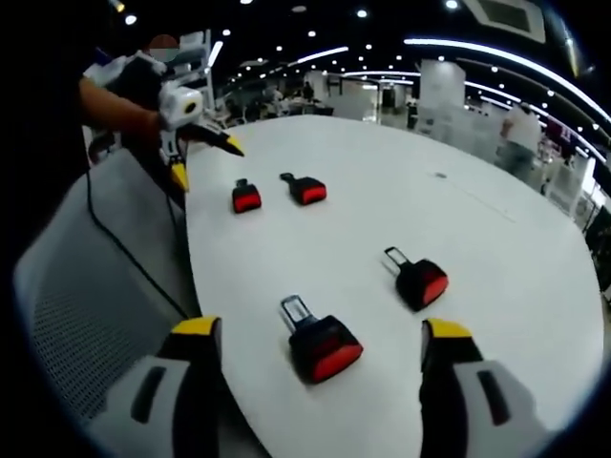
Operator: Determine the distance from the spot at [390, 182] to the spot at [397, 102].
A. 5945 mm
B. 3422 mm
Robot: A
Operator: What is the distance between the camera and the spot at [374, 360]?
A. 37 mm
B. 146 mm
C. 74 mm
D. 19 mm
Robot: B
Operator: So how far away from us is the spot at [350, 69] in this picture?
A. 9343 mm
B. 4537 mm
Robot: B
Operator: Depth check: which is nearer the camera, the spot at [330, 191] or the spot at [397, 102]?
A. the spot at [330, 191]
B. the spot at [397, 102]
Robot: A
